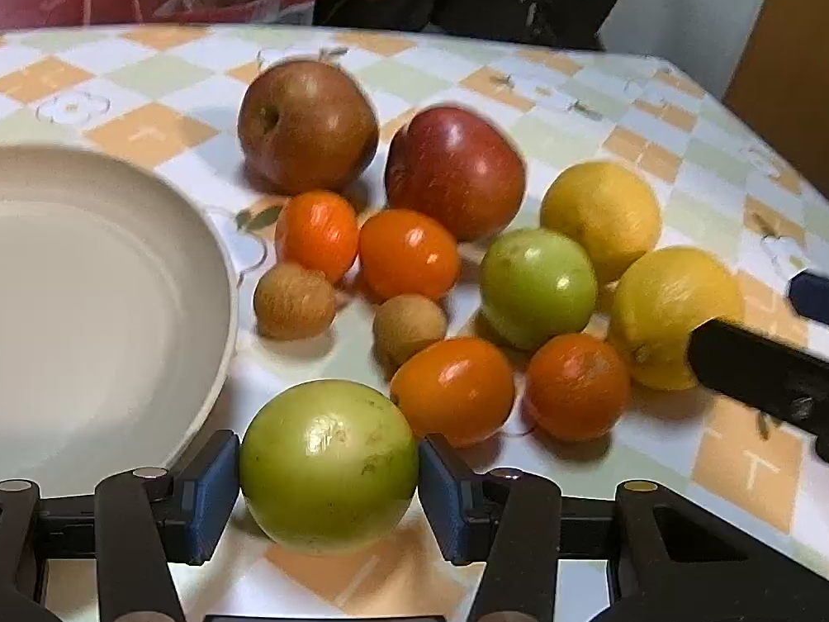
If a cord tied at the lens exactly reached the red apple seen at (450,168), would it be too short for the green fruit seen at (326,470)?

No.

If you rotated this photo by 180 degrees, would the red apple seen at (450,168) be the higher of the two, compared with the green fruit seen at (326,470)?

No.

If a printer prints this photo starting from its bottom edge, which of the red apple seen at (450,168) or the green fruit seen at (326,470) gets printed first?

The green fruit.

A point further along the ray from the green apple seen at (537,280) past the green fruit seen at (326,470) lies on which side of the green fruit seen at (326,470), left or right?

Left.

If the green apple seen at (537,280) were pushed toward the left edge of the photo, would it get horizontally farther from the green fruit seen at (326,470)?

No.

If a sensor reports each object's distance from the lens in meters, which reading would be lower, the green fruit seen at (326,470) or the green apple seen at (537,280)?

The green fruit.

